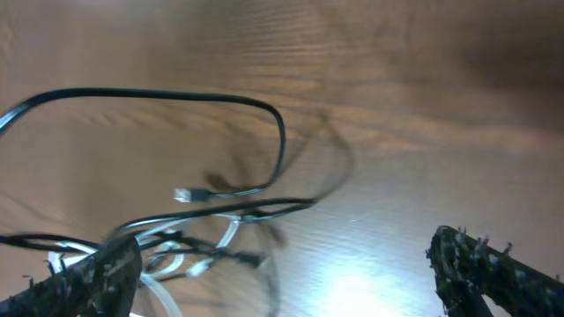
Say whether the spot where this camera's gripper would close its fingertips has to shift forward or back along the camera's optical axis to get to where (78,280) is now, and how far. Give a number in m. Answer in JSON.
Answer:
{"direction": "back", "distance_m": 0.026}

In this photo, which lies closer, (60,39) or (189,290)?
(189,290)

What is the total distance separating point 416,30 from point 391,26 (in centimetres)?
1.9

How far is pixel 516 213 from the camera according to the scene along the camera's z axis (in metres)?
0.183

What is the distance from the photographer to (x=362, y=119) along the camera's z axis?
0.778ft

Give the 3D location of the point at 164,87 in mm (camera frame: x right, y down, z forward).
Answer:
(-151, -91, 373)

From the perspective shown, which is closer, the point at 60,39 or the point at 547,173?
the point at 547,173

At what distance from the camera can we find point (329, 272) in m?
0.247

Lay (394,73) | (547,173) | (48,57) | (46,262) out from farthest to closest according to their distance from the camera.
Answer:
(48,57) > (46,262) > (394,73) > (547,173)

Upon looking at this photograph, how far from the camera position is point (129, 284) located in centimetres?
8.7

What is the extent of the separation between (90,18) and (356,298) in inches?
23.10

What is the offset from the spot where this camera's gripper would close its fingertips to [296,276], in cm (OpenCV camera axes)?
(1.6, 7.5, 16.8)

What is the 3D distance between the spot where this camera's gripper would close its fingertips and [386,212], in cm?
15.5

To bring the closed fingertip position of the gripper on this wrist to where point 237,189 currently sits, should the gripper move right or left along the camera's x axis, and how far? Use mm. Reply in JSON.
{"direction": "left", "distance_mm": 44}

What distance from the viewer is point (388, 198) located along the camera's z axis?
22.4cm

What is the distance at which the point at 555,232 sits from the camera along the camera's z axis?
0.567 ft

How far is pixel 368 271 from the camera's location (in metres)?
0.230

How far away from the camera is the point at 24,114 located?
62.6 centimetres

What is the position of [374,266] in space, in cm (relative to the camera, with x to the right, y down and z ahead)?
(7.6, 8.7, 22.7)

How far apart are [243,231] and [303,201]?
7.7 centimetres

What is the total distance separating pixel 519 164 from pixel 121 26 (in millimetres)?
516

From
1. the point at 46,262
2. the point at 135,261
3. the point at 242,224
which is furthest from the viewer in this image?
the point at 46,262

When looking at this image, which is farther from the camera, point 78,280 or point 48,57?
point 48,57

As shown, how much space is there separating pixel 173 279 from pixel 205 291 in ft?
0.183

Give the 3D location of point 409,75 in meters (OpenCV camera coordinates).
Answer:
(0.100, -0.063, 0.220)

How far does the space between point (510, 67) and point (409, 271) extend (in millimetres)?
158

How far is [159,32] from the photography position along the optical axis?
0.385 meters
